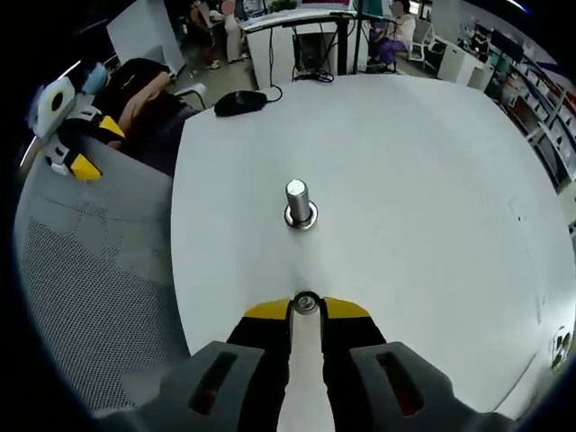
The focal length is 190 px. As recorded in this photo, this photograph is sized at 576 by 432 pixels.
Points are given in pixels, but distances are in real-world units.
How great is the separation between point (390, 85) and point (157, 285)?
2.108 feet

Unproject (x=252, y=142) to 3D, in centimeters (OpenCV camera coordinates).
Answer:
(-7.9, -12.1, 29.0)

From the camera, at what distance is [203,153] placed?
0.292 meters

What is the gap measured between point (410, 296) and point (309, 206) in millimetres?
155

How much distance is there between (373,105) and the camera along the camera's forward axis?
0.318 m

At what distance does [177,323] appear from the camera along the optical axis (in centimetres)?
18.9

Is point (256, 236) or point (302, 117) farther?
point (302, 117)

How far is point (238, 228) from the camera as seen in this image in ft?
0.743

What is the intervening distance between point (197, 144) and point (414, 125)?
42.0cm

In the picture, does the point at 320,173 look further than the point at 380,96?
No

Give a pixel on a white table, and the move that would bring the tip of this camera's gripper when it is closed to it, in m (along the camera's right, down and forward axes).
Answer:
[432, 180], offset (0.191, -0.110, 0.109)

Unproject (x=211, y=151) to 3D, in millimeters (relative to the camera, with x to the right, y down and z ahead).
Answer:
(-154, -113, 291)

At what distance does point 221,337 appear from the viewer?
0.170 metres

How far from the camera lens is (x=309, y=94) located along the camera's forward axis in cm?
34.6

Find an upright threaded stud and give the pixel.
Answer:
[298, 203]

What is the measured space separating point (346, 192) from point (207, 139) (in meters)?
0.272

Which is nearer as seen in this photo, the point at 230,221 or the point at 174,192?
the point at 230,221

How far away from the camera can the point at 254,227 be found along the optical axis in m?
0.226

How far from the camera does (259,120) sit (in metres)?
0.316

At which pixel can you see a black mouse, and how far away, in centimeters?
(238, 103), 31.5 centimeters
